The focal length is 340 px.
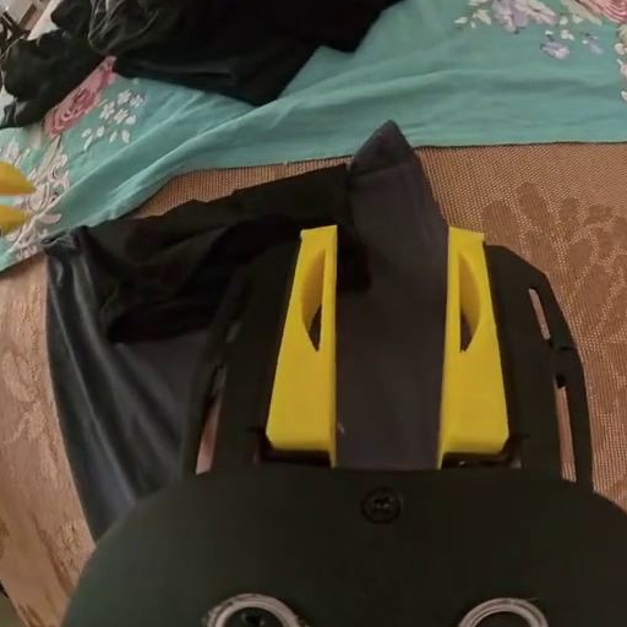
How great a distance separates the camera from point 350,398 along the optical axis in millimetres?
215

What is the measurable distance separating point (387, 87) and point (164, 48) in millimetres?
207

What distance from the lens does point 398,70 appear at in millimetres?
226

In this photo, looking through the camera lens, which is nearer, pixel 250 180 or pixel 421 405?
pixel 421 405

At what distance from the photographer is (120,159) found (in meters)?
0.274

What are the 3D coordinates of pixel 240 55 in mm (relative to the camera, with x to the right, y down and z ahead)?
(-71, -209, 234)

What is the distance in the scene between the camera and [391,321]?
0.215 metres

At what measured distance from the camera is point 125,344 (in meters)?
0.258

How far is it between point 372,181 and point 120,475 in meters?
0.298

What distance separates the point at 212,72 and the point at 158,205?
120 millimetres

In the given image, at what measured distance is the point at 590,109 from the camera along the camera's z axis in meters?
0.186

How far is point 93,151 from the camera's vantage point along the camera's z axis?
29.5cm

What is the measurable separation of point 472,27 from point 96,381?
0.449m

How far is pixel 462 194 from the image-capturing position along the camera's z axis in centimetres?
21.5

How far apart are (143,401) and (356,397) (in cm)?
15.8

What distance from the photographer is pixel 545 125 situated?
19.8cm

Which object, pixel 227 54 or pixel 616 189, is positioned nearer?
pixel 616 189

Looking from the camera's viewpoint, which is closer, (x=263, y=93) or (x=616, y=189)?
(x=616, y=189)

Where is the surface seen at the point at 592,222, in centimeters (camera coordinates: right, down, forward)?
(20.3, -5.8, 18.9)

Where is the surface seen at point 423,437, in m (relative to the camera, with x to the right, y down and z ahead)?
(0.064, 0.079, 0.202)

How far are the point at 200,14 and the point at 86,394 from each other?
1.068ft
